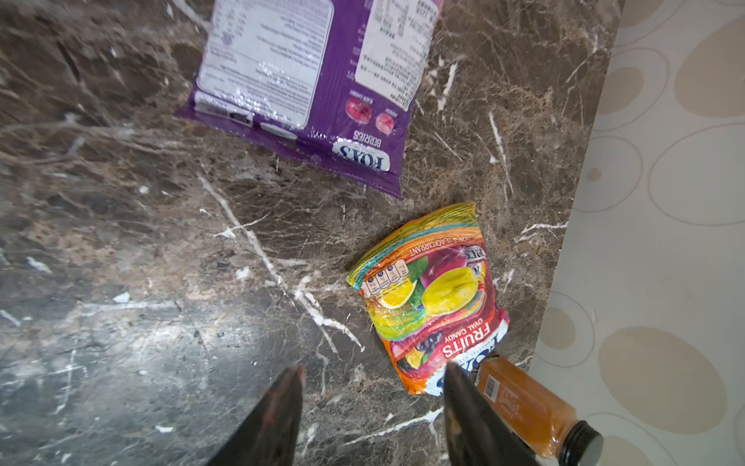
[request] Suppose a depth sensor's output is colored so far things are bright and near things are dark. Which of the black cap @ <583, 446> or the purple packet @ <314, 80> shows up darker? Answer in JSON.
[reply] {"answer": "the purple packet"}
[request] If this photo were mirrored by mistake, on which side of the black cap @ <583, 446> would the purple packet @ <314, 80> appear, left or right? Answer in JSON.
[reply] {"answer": "right"}
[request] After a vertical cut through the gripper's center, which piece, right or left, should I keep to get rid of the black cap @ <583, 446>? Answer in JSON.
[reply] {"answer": "left"}
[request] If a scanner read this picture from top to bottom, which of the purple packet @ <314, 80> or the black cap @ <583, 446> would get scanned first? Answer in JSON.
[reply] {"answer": "the purple packet"}
